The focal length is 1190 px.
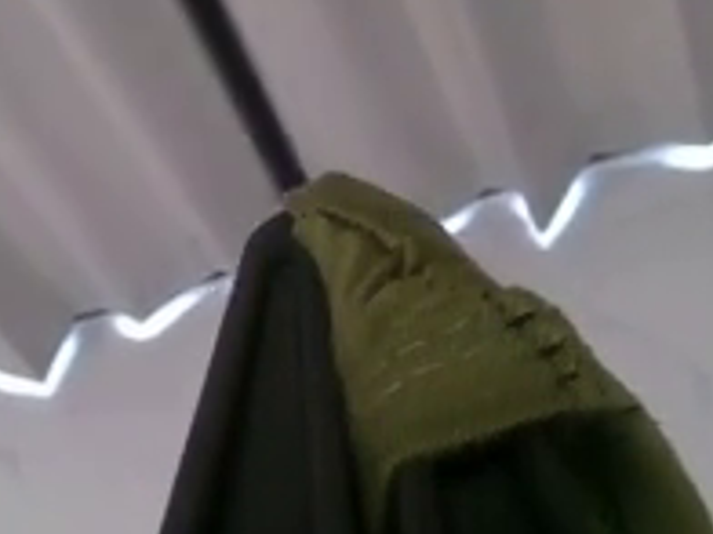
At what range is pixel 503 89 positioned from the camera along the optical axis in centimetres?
151.0

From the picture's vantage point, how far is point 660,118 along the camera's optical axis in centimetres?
162.8

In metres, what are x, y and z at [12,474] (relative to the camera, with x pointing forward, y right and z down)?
(1.703, -0.509, 0.309)

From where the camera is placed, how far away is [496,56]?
58.29 inches

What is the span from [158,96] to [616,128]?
62.5 cm

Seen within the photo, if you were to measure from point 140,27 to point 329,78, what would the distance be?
0.25 meters

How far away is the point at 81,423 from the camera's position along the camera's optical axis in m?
1.72

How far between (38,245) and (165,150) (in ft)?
0.92

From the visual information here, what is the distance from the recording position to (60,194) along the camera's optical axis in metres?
1.60

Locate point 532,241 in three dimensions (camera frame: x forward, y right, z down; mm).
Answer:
(1663, 239, -34)

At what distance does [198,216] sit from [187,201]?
0.03 m

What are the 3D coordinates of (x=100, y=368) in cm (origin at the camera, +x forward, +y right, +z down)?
(177.3, -39.3, 15.7)

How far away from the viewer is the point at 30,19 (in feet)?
4.56

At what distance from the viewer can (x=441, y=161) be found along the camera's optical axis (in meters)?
1.64

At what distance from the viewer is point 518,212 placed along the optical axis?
5.554 feet

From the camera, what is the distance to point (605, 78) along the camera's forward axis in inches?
62.31
